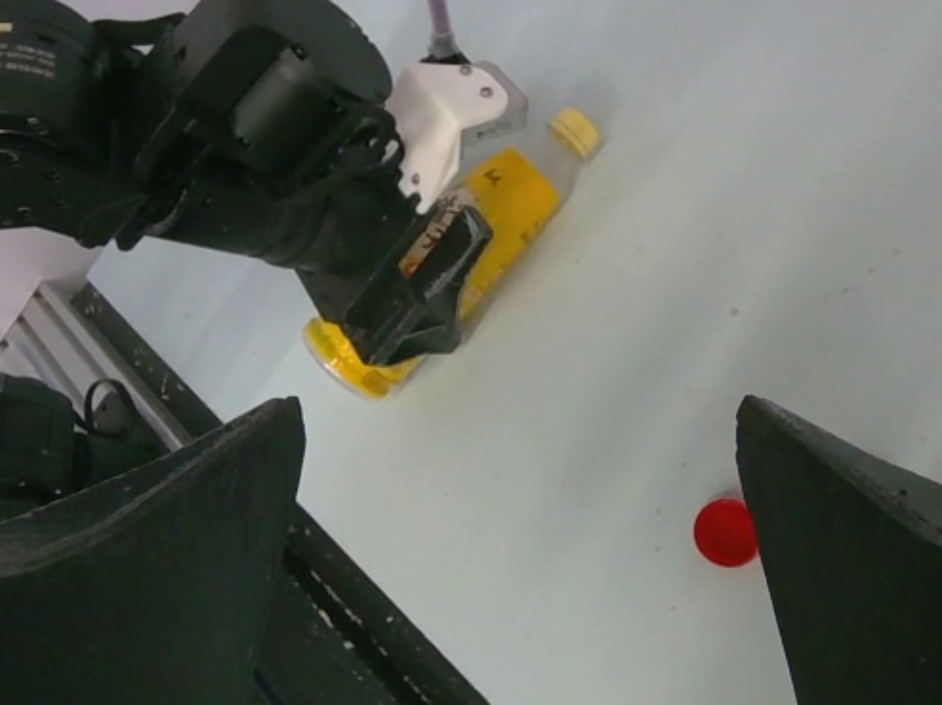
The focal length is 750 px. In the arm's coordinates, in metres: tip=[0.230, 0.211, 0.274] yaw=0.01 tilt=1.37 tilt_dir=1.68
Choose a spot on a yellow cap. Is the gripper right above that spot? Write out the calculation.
Yellow cap: pixel (573, 124)
Going straight down, the gripper lands at: (767, 574)
Offset right in the image ≈ -0.074 m
Offset up in the image ≈ 0.276 m
Image right, in the arm's axes = (cos(yaw), sin(yaw)) = (cos(0.01), sin(0.01)) = (1.000, 0.010)
Image up, in the arm's axes = (-sin(yaw), cos(yaw)) = (-0.010, 1.000)
Move = offset right × image right + offset up × image up = -0.074 × (1.000, 0.010) + 0.276 × (-0.010, 1.000) = (-0.077, 0.275) m
New position = tip + move = (0.230, 0.211) + (-0.077, 0.275) = (0.153, 0.486) m
Distance to move = √((-0.077)² + 0.275²) = 0.286 m
Lined up (within 0.02 m)? 0.286 ≥ 0.02, so no
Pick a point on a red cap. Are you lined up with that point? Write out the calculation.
Red cap: pixel (725, 534)
Going straight down, the gripper lands at: (767, 574)
Offset right in the image ≈ -0.016 m
Offset up in the image ≈ 0.018 m
Image right, in the arm's axes = (cos(yaw), sin(yaw)) = (cos(0.01), sin(0.01)) = (1.000, 0.010)
Image up, in the arm's axes = (-sin(yaw), cos(yaw)) = (-0.010, 1.000)
Move = offset right × image right + offset up × image up = -0.016 × (1.000, 0.010) + 0.018 × (-0.010, 1.000) = (-0.016, 0.018) m
New position = tip + move = (0.230, 0.211) + (-0.016, 0.018) = (0.214, 0.229) m
Distance to move = √((-0.016)² + 0.018²) = 0.024 m
Lined up (within 0.02 m)? 0.024 ≥ 0.02, so no
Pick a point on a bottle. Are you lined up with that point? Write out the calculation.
Bottle: pixel (517, 189)
Going straight down, the gripper lands at: (767, 574)
Offset right in the image ≈ -0.109 m
Offset up in the image ≈ 0.230 m
Image right, in the arm's axes = (cos(yaw), sin(yaw)) = (cos(0.01), sin(0.01)) = (1.000, 0.010)
Image up, in the arm's axes = (-sin(yaw), cos(yaw)) = (-0.010, 1.000)
Move = offset right × image right + offset up × image up = -0.109 × (1.000, 0.010) + 0.230 × (-0.010, 1.000) = (-0.111, 0.229) m
New position = tip + move = (0.230, 0.211) + (-0.111, 0.229) = (0.119, 0.440) m
Distance to move = √((-0.111)² + 0.229²) = 0.254 m
Lined up (within 0.02 m)? 0.254 ≥ 0.02, so no
